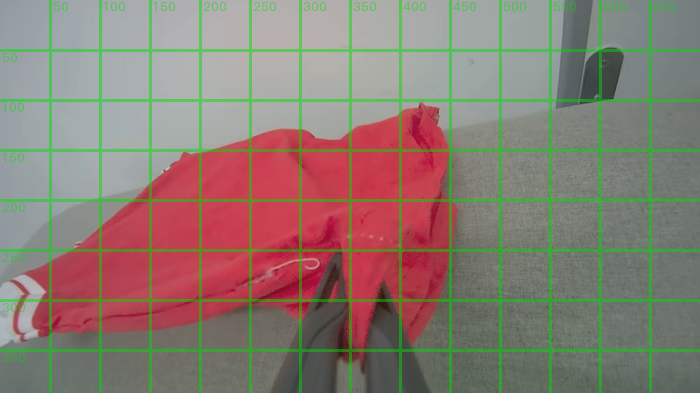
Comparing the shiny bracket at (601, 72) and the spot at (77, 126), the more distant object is the spot at (77, 126).
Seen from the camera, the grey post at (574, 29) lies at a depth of 37 centimeters.
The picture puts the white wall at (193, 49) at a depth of 46 centimeters.
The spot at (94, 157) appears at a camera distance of 68 centimeters.
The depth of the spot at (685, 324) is 14 centimeters.
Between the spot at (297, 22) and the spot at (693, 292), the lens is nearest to the spot at (693, 292).
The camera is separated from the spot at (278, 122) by 54 centimeters.
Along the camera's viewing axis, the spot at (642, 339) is 14 centimeters out.
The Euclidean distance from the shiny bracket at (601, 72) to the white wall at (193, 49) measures 57 centimeters.
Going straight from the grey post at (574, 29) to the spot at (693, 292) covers 35 centimeters.
